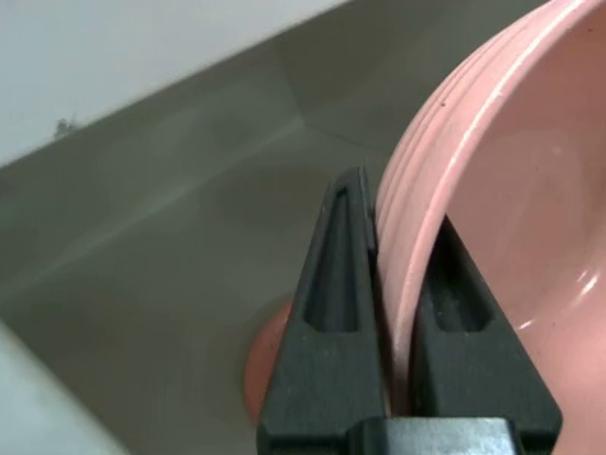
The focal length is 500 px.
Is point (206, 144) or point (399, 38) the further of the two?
point (206, 144)

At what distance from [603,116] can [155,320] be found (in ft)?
1.51

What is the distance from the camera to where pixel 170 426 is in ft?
1.34

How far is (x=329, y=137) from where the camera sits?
66.6cm

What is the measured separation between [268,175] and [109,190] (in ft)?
0.66

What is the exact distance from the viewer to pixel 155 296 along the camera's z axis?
0.55 metres

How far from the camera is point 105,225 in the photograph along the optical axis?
666 mm

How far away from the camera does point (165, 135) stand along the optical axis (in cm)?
63.4

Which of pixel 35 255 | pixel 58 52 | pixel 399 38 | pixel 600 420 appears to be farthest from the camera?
pixel 35 255

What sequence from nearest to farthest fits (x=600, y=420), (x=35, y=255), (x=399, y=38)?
(x=600, y=420), (x=399, y=38), (x=35, y=255)

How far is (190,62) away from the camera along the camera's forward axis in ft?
0.47

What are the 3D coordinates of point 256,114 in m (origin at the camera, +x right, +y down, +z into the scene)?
(-0.063, -0.161, 0.713)

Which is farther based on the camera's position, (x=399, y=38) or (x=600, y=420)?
(x=399, y=38)

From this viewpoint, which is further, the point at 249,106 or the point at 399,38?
the point at 249,106

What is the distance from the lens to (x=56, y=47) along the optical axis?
12.1cm

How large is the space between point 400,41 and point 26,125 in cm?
40.5

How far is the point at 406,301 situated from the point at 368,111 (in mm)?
509

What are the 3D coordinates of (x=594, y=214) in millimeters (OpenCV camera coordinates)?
(97, -4, 156)

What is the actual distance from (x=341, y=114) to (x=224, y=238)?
20.8 cm

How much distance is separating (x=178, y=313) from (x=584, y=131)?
44.5 cm

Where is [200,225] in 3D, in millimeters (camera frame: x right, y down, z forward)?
(-125, -3, 631)

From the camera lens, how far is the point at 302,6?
0.509ft

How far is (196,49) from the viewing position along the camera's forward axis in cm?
14.1
